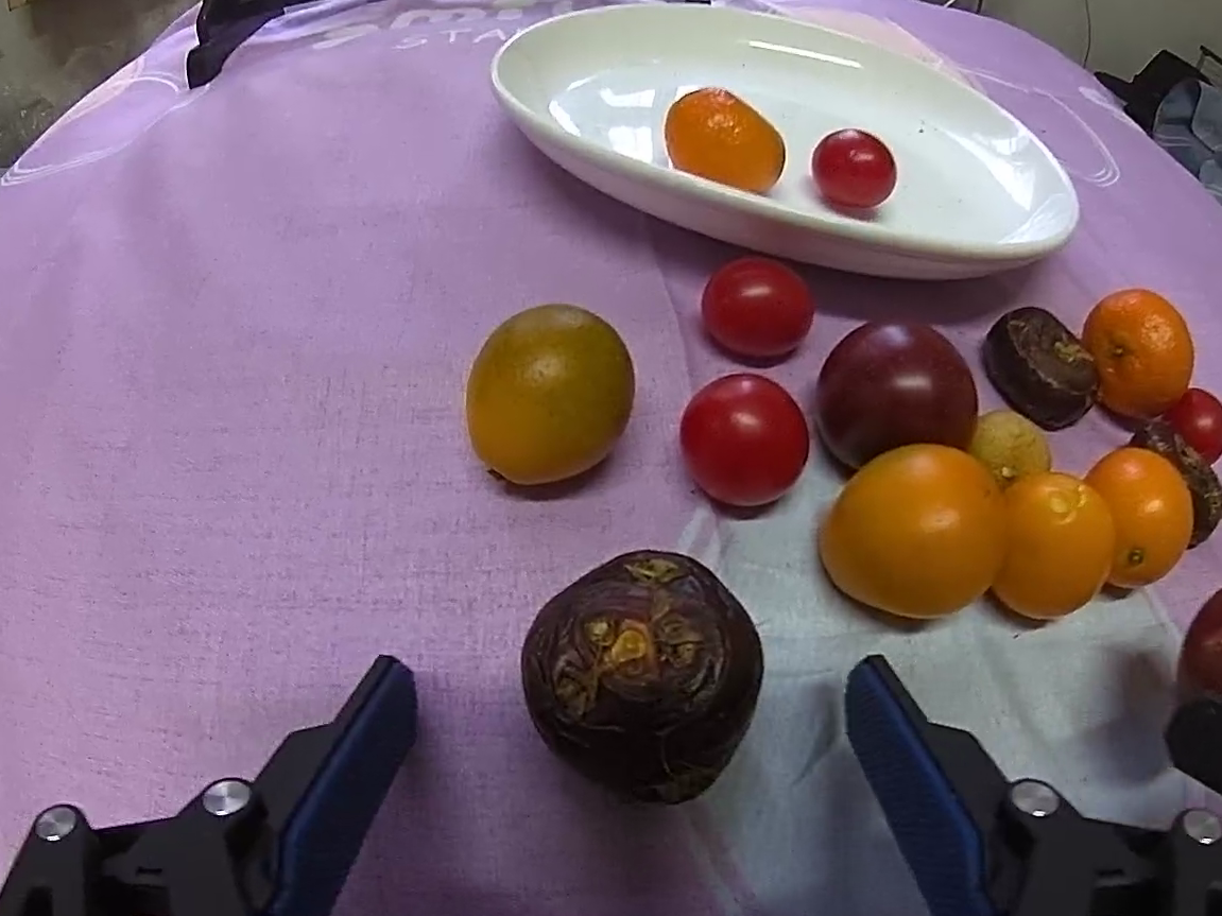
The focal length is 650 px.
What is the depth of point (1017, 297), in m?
0.214
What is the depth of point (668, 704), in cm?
9.9
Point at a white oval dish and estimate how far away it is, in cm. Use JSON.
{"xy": [958, 252], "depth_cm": 16.2}
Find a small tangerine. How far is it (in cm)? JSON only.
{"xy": [725, 139], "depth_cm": 18.9}
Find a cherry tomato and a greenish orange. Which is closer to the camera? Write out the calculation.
Cherry tomato: pixel (855, 167), depth ≈ 20.1 cm
Greenish orange: pixel (550, 394), depth ≈ 13.2 cm
Compare the depths: 13.2 < 20.1
Answer: greenish orange
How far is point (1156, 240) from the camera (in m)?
0.262
